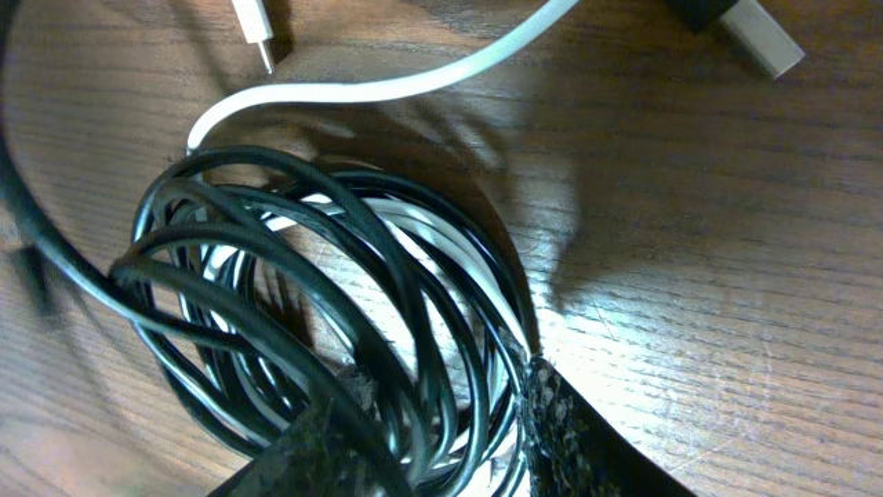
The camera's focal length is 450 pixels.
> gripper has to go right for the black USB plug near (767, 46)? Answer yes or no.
yes
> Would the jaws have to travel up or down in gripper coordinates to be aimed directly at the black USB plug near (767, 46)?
up
